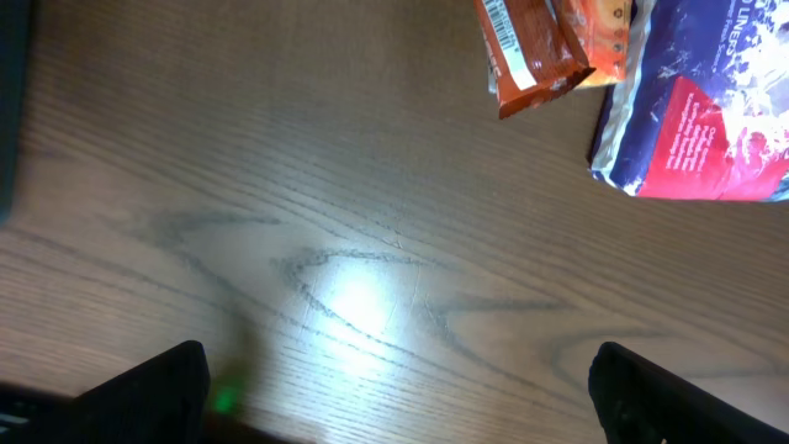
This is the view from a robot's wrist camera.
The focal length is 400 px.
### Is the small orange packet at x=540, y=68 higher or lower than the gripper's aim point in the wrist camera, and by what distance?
A correction of 5.4 cm up.

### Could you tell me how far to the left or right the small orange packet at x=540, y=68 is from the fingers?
Estimate: 7.3 cm to the right.

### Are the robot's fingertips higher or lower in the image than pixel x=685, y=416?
In the image, the robot's fingertips appear higher than pixel x=685, y=416.

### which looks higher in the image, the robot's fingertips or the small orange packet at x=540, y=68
The small orange packet at x=540, y=68 is higher in the image.

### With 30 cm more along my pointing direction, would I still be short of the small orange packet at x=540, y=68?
no

